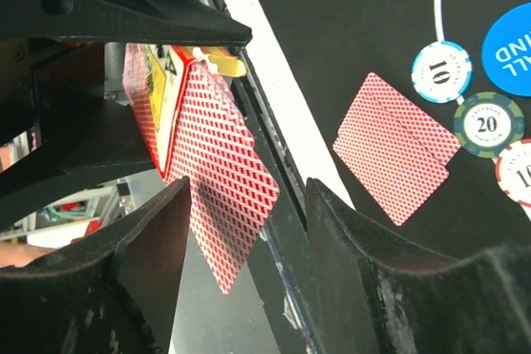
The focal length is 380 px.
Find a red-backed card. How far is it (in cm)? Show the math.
Pixel: (387, 158)
Endpoints: (346, 115), (425, 201)
Size in the image = sqrt((425 - 346)^2 + (201 - 115)^2) = 117 px
Physical size: about 9.2 cm
Depth = focal length * physical size / size in the image = 380 * 9.2 / 117 = 29.9 cm
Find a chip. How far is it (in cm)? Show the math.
Pixel: (489, 120)
Endpoints: (461, 142), (515, 103)
Size in the image = sqrt((515 - 461)^2 + (142 - 103)^2) = 67 px
Physical size: about 3.8 cm
Depth = focal length * physical size / size in the image = 380 * 3.8 / 67 = 21.6 cm
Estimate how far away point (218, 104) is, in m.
0.132
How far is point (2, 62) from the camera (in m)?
0.147
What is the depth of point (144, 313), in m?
0.089
